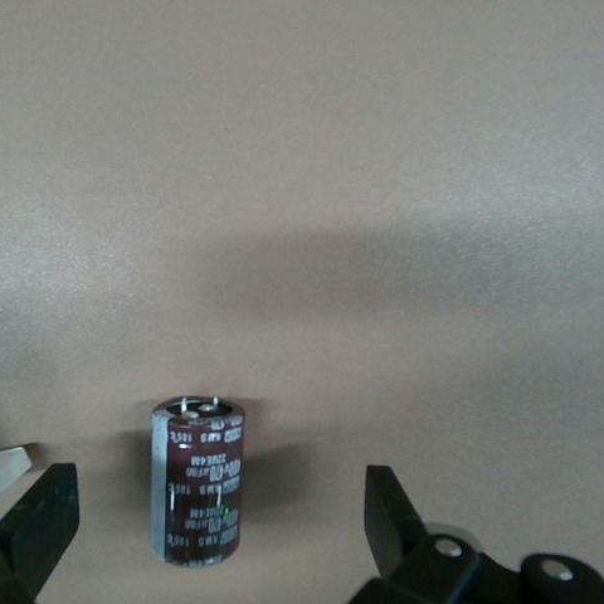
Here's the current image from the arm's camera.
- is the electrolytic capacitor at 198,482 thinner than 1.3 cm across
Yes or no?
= no
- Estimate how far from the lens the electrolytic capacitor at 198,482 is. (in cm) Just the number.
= 14.6
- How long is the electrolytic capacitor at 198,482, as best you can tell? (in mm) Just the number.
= 53
